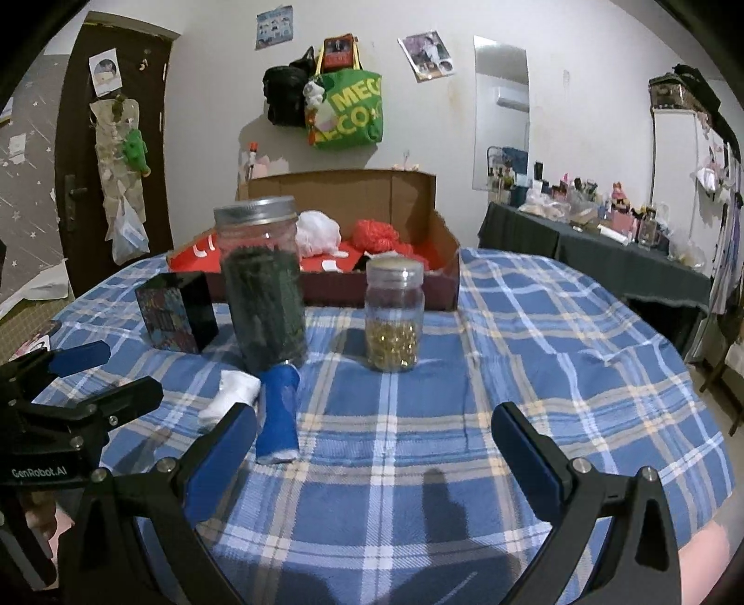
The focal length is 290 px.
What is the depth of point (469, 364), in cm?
21.4
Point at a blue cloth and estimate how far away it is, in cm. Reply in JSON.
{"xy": [399, 503], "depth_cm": 12.2}
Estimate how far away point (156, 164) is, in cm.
110.7
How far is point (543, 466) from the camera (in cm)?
6.5
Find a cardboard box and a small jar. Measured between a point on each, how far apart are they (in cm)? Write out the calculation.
Cardboard box: pixel (399, 198), depth ≈ 47.4 cm
Small jar: pixel (394, 301), depth ≈ 19.2 cm
Offset across the image ≈ 21.0 cm
Depth offset = 47.4 - 19.2 = 28.2 cm
Distance = √(offset across the image² + depth offset²) = √(21.0² + 28.2²) = 35.2 cm
